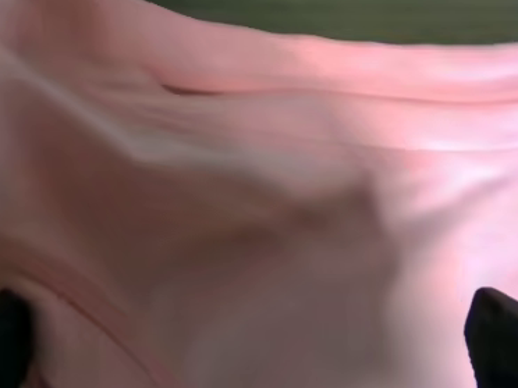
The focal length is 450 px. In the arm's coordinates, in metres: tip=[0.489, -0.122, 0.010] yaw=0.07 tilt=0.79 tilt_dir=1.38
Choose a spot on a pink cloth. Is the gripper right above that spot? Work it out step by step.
Pink cloth: at (247, 198)
Going straight down, the gripper lands at: (219, 309)
Offset right in the image ≈ 0.006 m
Offset up in the image ≈ 0.027 m
Image right, in the arm's axes = (cos(yaw), sin(yaw)) = (cos(0.07), sin(0.07)) = (0.998, 0.070)
Image up, in the arm's axes = (-sin(yaw), cos(yaw)) = (-0.070, 0.998)
Move = offset right × image right + offset up × image up = 0.006 × (0.998, 0.070) + 0.027 × (-0.070, 0.998) = (0.004, 0.027) m
New position = tip + move = (0.489, -0.122) + (0.004, 0.027) = (0.493, -0.095) m
Length of the move = √(0.004² + 0.027²) = 0.027 m
Lined up (within 0.02 m)? 0.027 ≥ 0.02, so no
